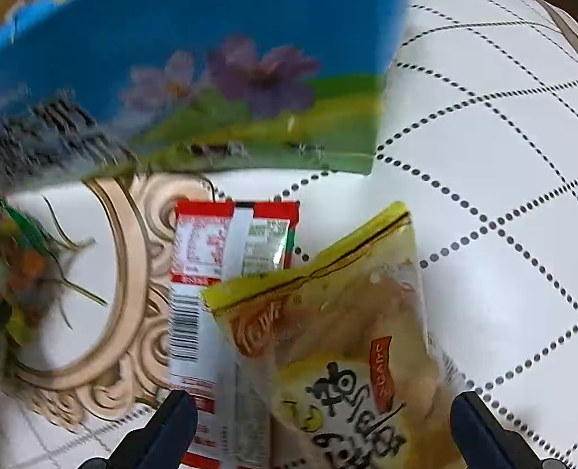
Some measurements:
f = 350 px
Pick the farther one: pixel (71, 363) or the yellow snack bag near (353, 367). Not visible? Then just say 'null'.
Seen from the camera, of pixel (71, 363) and the yellow snack bag near (353, 367) the further one is pixel (71, 363).
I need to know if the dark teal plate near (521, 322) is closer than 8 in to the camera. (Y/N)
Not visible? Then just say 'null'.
null
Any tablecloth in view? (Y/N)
Y.
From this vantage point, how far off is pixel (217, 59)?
From the viewpoint of this photo, pixel (217, 59) is 3.6 in away.
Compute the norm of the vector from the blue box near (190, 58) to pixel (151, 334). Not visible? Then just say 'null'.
As the crow flies, the blue box near (190, 58) to pixel (151, 334) is 5.3 in.
